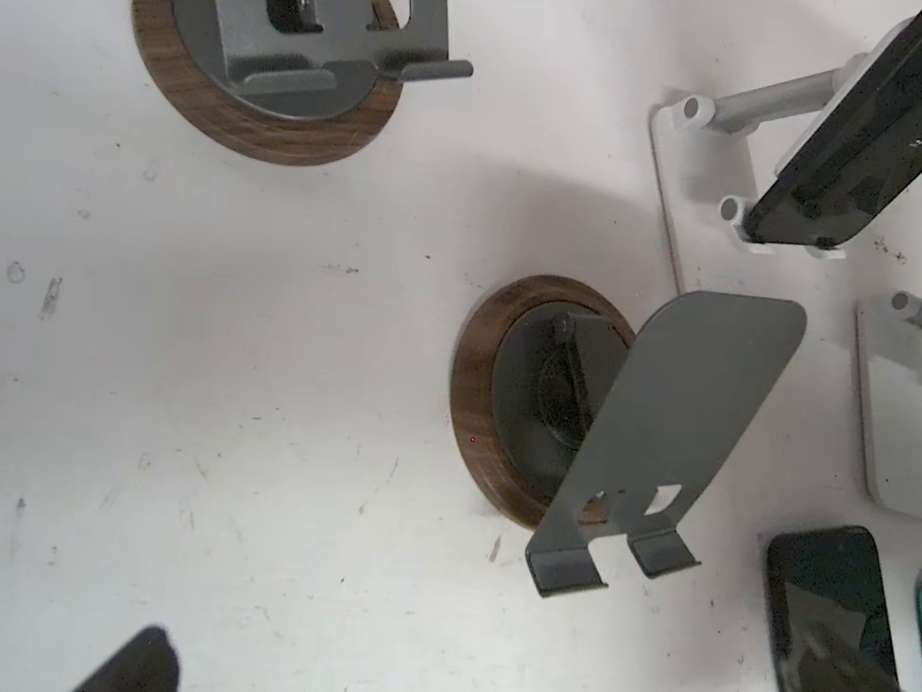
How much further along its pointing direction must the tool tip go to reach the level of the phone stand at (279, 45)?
roughly 4.7 inches

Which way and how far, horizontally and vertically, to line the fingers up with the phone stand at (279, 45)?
2.1 inches left; 2.6 inches up

